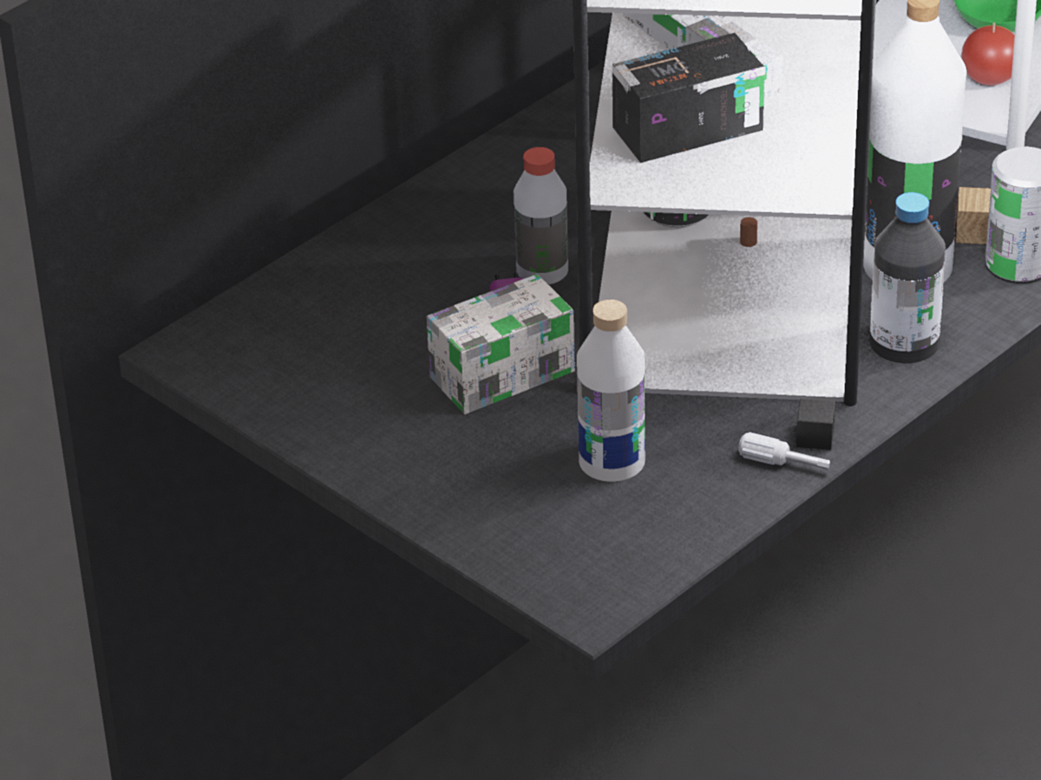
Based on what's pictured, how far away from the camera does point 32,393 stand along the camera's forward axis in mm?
4579

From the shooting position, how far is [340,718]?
3.933 metres

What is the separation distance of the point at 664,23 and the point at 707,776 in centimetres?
113.1

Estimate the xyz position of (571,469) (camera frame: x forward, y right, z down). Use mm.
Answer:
(3070, 47, 73)

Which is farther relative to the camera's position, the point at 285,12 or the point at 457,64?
the point at 457,64

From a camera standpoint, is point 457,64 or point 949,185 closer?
point 949,185

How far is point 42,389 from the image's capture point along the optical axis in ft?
15.046

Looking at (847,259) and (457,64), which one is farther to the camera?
(457,64)

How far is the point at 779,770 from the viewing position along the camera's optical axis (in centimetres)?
398.3

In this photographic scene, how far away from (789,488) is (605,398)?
0.195 meters

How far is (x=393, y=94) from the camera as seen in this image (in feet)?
11.469

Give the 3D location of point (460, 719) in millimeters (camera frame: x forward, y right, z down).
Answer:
(4064, -74, 404)

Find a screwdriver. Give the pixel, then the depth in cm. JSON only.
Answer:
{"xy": [774, 451], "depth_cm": 305.3}

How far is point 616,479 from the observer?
10.020ft

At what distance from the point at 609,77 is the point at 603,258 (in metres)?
0.219

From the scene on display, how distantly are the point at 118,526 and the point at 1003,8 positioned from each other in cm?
111.3

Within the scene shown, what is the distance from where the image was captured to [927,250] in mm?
3105

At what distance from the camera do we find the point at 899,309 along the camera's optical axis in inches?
123.56
